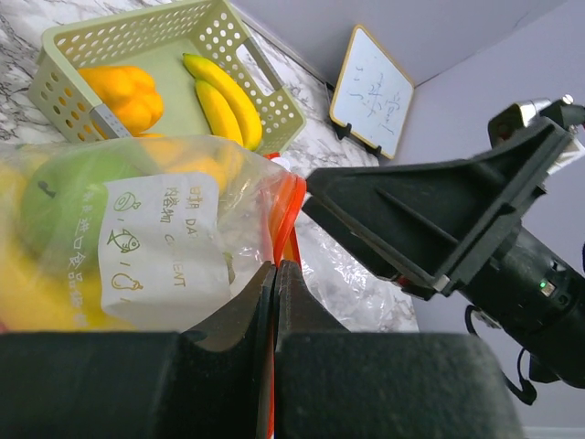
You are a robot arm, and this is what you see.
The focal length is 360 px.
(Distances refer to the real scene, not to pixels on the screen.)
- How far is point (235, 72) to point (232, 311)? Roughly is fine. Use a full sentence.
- From point (235, 72) to point (232, 311) it is 51 centimeters.
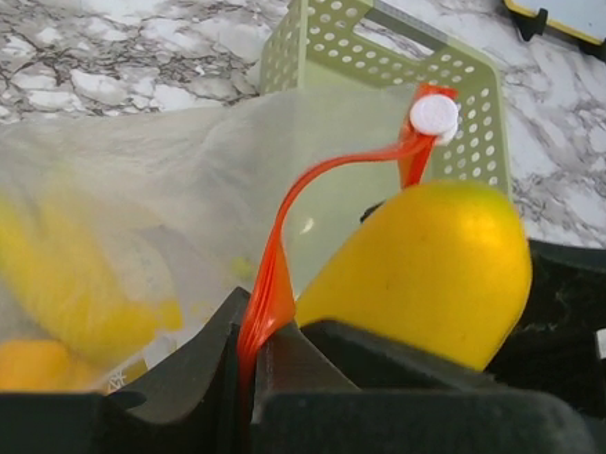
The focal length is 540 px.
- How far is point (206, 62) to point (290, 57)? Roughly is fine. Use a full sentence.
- From point (206, 62) to point (290, 57) it is 8 centimeters.
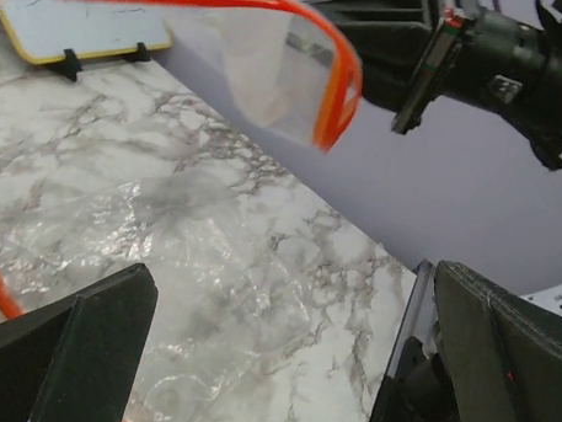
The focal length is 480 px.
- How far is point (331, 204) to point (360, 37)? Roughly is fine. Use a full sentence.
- From point (331, 204) to point (360, 37) it is 60 centimeters.
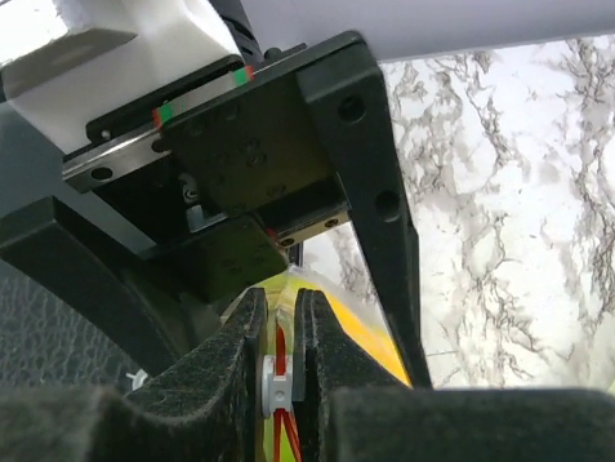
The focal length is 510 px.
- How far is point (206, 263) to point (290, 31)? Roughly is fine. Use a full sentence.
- From point (206, 263) to point (290, 31) it is 57 centimeters.
